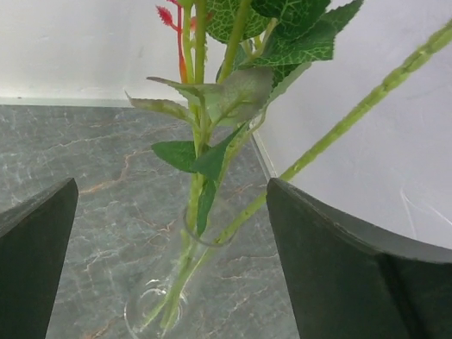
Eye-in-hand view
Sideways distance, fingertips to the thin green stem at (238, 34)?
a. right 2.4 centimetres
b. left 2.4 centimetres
a. right 2.4 centimetres
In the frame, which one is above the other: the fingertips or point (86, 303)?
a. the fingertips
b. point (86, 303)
a. the fingertips
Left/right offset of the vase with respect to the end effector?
right 0.1 centimetres
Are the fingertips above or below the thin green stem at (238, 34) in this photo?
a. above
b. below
b. below
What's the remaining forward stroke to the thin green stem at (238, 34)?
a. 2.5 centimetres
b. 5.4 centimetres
a. 2.5 centimetres
